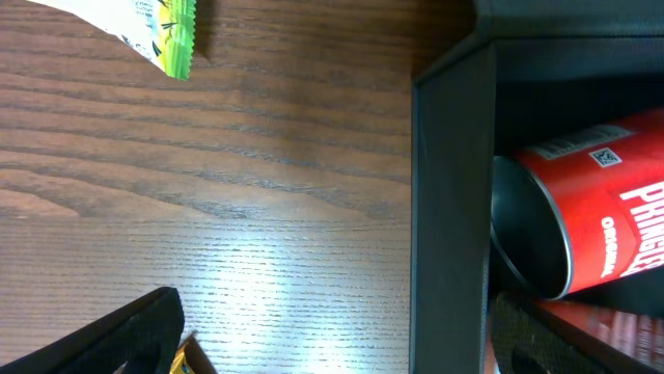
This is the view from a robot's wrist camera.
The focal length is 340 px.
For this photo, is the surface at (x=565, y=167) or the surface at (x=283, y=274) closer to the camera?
The surface at (x=565, y=167)

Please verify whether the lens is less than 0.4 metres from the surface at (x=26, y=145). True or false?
True

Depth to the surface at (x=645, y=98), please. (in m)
0.185 metres

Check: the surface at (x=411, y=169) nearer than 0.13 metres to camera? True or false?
False

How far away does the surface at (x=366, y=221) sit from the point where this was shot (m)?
0.192 metres

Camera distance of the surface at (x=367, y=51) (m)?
0.178 metres

